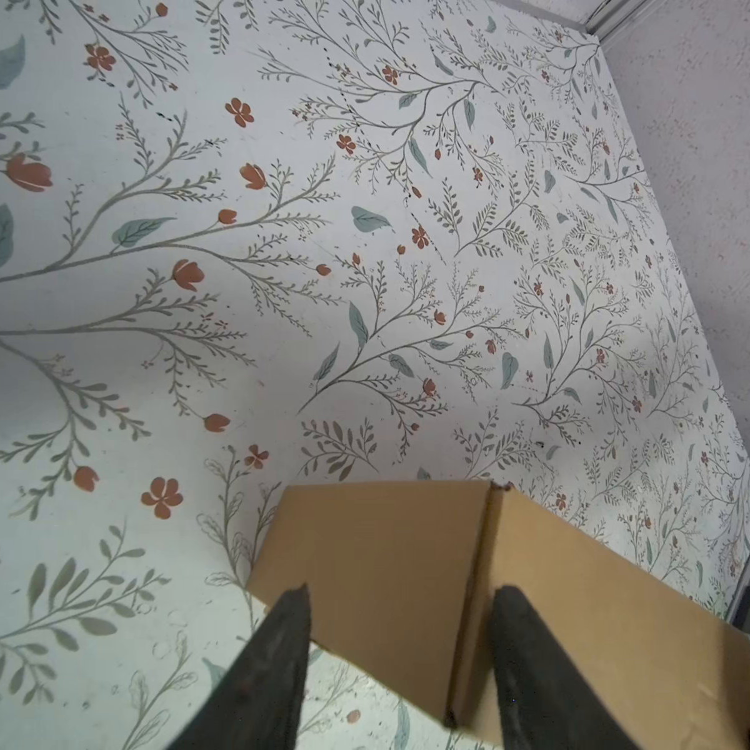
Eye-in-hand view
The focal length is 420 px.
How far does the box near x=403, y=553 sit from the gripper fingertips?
Approximately 0.019 meters.

